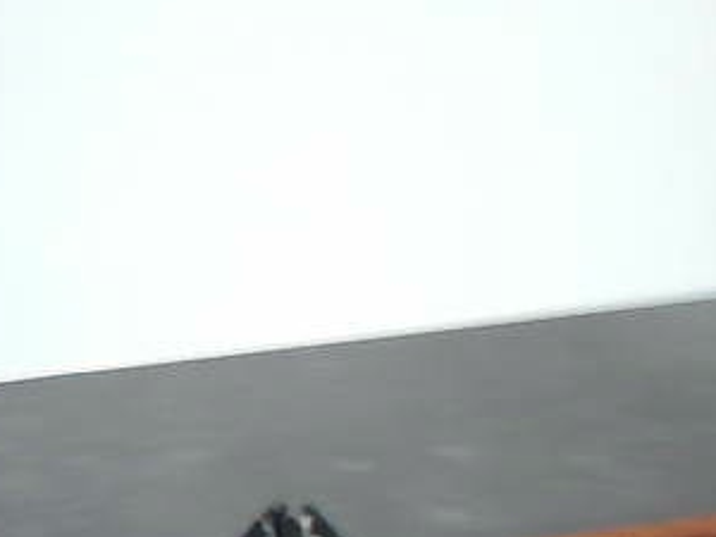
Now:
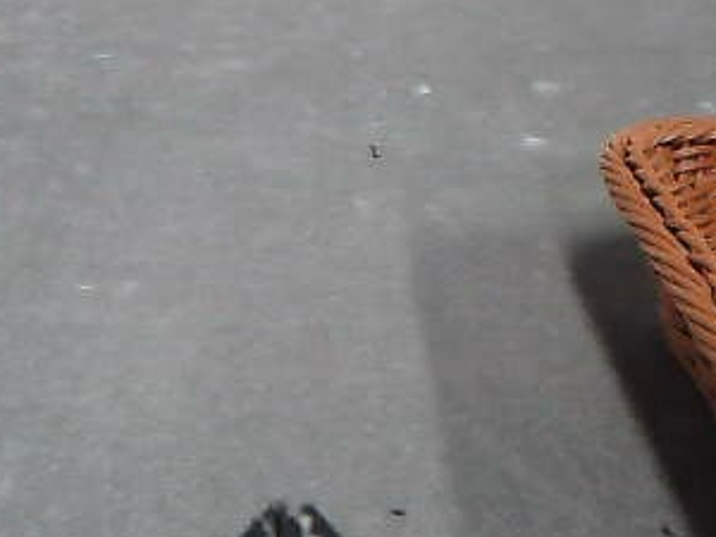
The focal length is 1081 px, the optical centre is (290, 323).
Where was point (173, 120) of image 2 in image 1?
[143, 528]
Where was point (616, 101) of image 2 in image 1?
[514, 464]
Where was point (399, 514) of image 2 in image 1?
out of view
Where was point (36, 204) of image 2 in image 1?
out of view
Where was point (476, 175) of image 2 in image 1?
out of view
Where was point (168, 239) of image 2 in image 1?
out of view
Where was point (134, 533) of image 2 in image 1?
out of view
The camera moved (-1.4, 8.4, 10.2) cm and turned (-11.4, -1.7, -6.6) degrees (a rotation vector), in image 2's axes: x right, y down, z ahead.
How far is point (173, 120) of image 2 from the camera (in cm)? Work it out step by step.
In image 1: (143, 528)
Lens distortion: small
Corrected for the turn = (143, 528) rotated by (11.4, 1.7, 6.6) degrees = (168, 295)
Disparity in y = 295 - 120 = 175 px
Pixels from centre = 295 - 323 = -28 px
Depth = (focal length * move down - pixels from centre * move ahead) / disparity = (1081 * 8.4 - (-28) * 10.2) / 175 = (9080.4 - (-285.6)) / 175 = 9366 / 175 = 53.5 cm
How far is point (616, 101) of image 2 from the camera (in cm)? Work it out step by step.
In image 1: (514, 464)
Lens distortion: small
Corrected for the turn = (514, 464) rotated by (11.4, 1.7, 6.6) degrees = (540, 275)
Disparity in y = 275 - 101 = 174 px
Pixels from centre = 275 - 323 = -48 px
Depth = (focal length * move down - pixels from centre * move ahead) / disparity = (1081 * 8.4 - (-48) * 10.2) / 174 = (9080.4 - (-489.6)) / 174 = 9570 / 174 = 55.0 cm
